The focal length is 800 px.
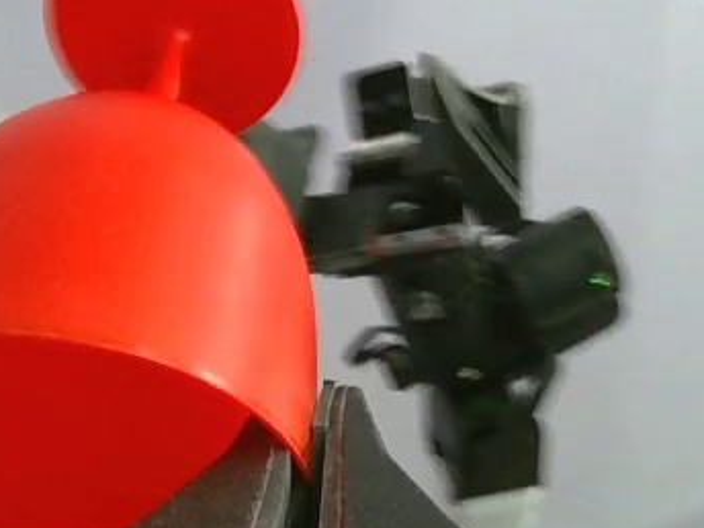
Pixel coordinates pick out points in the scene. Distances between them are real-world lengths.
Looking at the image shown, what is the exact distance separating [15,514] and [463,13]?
0.741 meters

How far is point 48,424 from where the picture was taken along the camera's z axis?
0.104 metres

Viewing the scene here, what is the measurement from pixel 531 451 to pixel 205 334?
39.4 cm

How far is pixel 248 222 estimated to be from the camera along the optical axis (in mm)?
127

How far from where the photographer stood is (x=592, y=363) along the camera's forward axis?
2.697ft

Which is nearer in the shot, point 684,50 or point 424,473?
point 684,50

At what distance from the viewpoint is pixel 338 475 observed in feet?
0.314

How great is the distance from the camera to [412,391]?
82.5 centimetres

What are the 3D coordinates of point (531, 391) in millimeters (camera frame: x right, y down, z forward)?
(102, 73, 456)

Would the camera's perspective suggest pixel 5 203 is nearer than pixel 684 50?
Yes

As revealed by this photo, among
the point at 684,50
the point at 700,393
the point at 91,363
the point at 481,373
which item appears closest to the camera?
the point at 91,363

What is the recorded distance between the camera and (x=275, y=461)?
10.1 centimetres

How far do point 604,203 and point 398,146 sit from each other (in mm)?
433

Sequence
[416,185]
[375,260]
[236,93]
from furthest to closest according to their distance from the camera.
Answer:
[416,185] → [375,260] → [236,93]

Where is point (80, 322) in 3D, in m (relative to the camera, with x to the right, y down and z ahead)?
(-0.032, 0.007, 0.094)

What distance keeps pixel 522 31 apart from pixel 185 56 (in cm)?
67.3

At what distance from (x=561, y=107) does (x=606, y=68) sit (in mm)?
56

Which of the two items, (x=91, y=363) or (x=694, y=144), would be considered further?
(x=694, y=144)

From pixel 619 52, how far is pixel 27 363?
77.4cm

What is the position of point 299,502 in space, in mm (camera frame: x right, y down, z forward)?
(-6, 27, 89)

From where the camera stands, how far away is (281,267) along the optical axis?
0.425 ft

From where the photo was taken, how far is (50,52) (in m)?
0.814

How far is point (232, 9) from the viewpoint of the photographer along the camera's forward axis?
0.537 ft
